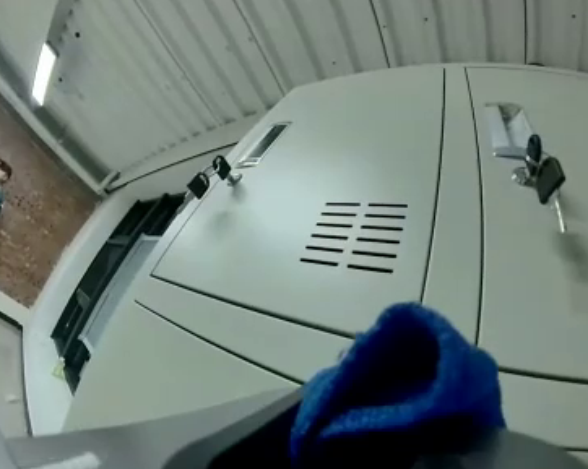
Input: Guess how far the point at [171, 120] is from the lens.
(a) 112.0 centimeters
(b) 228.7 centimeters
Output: (b) 228.7 centimeters
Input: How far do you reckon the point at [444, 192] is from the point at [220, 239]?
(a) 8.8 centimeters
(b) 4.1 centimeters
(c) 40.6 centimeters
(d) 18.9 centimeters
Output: (d) 18.9 centimeters
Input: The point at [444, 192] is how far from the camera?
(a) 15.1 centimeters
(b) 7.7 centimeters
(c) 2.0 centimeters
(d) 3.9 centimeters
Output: (a) 15.1 centimeters
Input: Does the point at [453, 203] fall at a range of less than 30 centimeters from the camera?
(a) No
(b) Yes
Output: (b) Yes
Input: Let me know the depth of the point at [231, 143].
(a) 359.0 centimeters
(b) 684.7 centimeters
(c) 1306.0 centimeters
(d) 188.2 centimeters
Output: (d) 188.2 centimeters
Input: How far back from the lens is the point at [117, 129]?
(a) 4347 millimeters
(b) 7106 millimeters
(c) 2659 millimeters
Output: (c) 2659 millimeters
